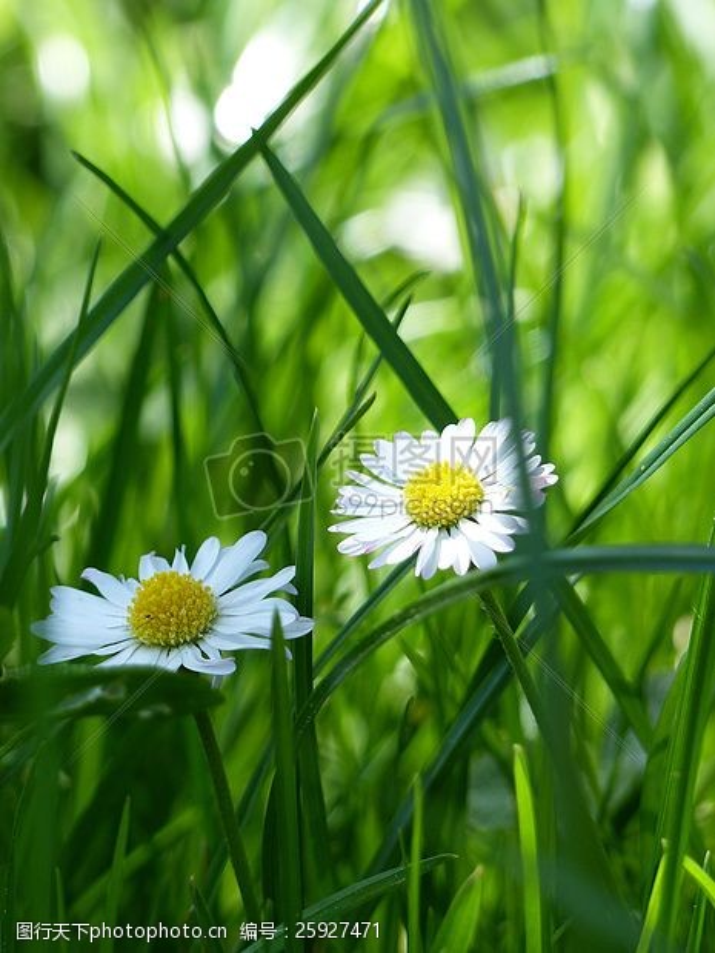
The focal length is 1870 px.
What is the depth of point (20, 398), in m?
0.179
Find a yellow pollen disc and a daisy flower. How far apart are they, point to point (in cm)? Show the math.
Yellow pollen disc: at (171, 610), depth ~ 15.4 cm
Daisy flower: at (174, 612), depth ~ 15.3 cm
Gap across the image ~ 0.0 cm
Depth gap = 15.4 - 15.3 = 0.1 cm
Distance = sqrt(gap across the image**2 + depth gap**2) = sqrt(0.0**2 + 0.1**2) = 0.1 cm
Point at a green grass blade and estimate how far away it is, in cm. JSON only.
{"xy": [302, 686], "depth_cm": 16.0}
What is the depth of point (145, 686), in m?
0.147
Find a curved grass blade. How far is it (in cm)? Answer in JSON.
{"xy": [285, 792], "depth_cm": 14.7}
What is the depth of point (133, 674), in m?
0.143
